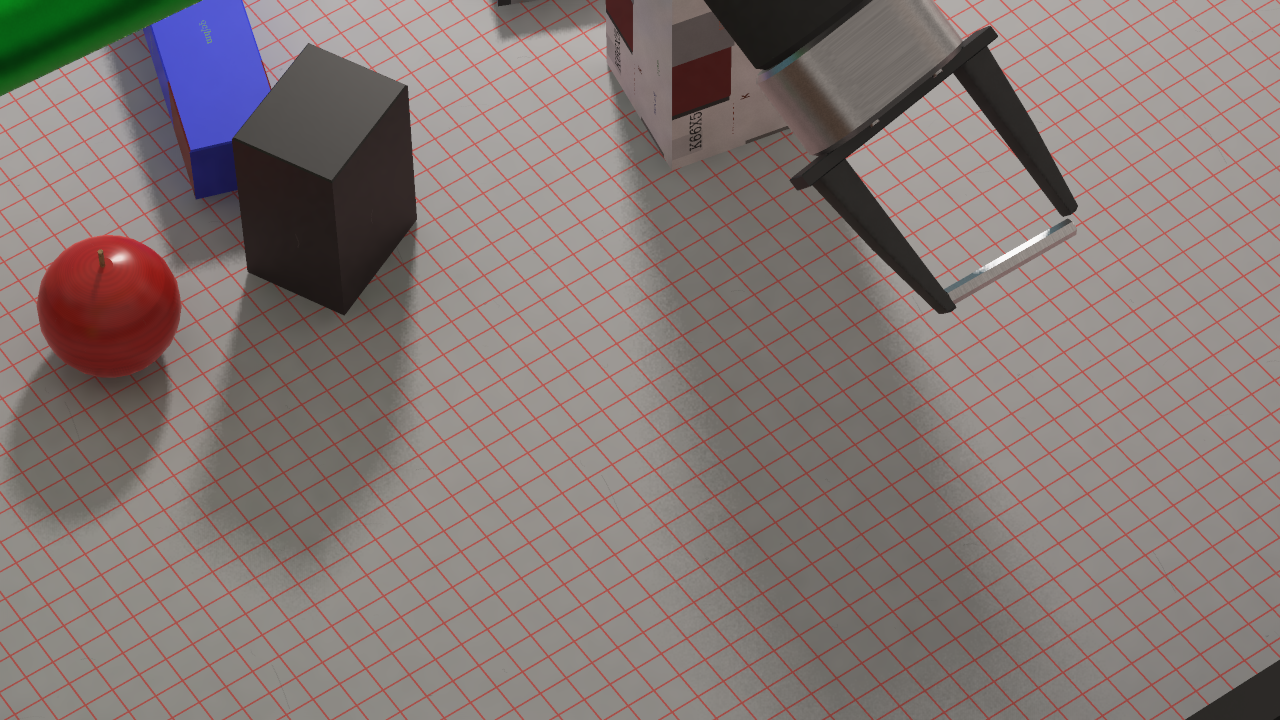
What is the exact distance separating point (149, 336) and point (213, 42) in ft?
0.59

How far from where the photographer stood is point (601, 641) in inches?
78.43

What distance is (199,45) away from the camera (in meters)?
2.15

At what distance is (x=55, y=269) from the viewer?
6.731ft

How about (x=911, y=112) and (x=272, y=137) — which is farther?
(x=911, y=112)

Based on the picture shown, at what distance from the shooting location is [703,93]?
6.950 feet

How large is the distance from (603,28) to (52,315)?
13.01 inches

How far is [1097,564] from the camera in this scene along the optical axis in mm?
2016

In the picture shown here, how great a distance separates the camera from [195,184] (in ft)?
7.00

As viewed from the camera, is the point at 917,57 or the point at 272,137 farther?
the point at 272,137

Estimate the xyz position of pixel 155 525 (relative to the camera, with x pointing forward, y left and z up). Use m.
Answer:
(2.031, 0.219, -0.075)

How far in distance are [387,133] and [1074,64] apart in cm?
35.6

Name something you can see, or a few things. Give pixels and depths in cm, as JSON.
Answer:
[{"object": "box", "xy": [325, 178], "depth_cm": 202.4}]

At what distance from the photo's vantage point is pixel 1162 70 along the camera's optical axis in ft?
7.19

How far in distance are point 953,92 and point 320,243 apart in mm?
330

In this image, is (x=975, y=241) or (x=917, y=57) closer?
(x=917, y=57)

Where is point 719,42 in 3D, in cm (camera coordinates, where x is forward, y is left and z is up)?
(209.4, -3.7, 14.8)

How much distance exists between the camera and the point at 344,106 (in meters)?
2.05
